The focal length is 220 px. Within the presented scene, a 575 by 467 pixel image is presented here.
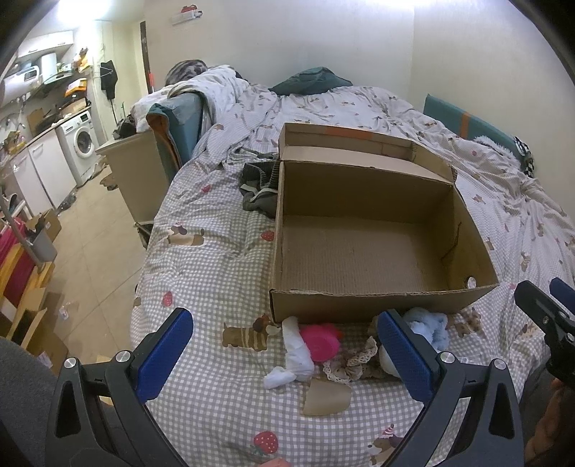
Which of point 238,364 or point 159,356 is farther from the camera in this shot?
point 238,364

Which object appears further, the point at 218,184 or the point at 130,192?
the point at 130,192

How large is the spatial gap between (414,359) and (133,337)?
34.1cm

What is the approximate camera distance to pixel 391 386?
0.600 ft

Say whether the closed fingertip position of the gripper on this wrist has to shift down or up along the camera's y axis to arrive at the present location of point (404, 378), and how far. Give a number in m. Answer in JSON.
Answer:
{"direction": "down", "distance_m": 0.022}

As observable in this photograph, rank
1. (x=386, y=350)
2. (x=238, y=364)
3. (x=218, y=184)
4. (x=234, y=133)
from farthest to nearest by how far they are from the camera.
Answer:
(x=234, y=133) → (x=218, y=184) → (x=238, y=364) → (x=386, y=350)

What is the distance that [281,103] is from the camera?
3.595 ft

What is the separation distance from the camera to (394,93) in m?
1.361

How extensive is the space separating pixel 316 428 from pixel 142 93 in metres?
4.039

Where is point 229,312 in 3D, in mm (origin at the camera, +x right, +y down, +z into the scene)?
(-70, 86, 265)

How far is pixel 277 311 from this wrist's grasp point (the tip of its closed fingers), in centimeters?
9.2

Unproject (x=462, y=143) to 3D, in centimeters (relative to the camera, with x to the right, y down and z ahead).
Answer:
(81.8, -46.7, 69.4)

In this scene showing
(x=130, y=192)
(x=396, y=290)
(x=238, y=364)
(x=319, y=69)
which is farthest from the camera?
(x=319, y=69)

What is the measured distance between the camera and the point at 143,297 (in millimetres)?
299

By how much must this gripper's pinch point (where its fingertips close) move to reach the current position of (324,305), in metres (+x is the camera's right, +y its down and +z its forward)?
(0.037, 0.022, 0.067)

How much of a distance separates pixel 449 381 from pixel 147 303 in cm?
35.5

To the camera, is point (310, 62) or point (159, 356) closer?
point (159, 356)

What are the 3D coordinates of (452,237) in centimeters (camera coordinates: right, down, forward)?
(27.1, -1.2, 28.4)

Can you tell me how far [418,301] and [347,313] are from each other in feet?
0.252

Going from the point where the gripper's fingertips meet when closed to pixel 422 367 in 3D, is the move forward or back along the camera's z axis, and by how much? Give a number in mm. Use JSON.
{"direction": "back", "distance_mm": 69}

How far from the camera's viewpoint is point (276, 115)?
92.1 centimetres

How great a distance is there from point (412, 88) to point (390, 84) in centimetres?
21.6

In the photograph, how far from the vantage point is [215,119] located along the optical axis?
25.04 inches

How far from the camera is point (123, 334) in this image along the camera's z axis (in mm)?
695

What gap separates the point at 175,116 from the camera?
417 mm

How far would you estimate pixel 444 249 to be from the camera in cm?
30.5

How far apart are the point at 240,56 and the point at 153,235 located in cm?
151.6
